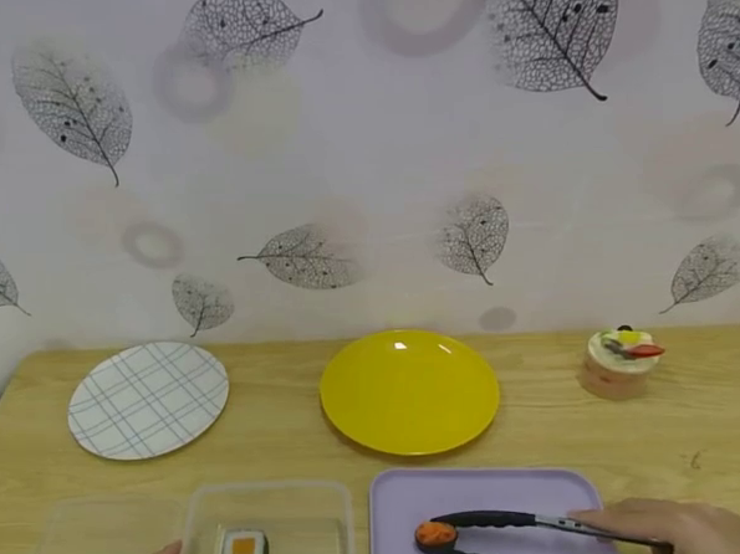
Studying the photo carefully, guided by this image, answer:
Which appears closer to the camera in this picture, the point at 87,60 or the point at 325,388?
the point at 87,60

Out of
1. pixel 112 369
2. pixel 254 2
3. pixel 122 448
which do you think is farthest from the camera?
pixel 112 369

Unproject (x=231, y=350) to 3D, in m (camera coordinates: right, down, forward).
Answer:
(-0.180, 0.105, 0.744)

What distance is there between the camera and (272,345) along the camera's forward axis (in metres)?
0.748

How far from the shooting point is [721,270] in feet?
2.357

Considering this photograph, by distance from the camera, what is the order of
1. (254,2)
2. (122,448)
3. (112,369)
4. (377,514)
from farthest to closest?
(112,369), (122,448), (377,514), (254,2)

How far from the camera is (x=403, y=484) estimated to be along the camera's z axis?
0.584m

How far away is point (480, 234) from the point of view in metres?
0.673

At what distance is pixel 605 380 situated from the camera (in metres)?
0.674

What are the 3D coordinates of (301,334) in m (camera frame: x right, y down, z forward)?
(-0.089, 0.082, 0.753)

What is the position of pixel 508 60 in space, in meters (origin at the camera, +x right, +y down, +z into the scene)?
(0.114, -0.201, 0.551)

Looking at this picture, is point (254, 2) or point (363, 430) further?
point (363, 430)

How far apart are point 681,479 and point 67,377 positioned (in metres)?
0.708

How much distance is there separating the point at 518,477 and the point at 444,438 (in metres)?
0.083

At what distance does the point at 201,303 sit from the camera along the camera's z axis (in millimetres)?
714

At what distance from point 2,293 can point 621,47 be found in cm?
71.5

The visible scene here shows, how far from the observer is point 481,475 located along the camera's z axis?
1.955 feet

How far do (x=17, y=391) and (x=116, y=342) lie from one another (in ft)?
0.466

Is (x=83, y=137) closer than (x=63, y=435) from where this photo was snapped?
Yes

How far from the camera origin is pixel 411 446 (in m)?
0.621

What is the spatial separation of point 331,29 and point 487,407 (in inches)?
17.11

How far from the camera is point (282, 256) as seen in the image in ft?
2.220

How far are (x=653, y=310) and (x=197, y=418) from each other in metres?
0.559
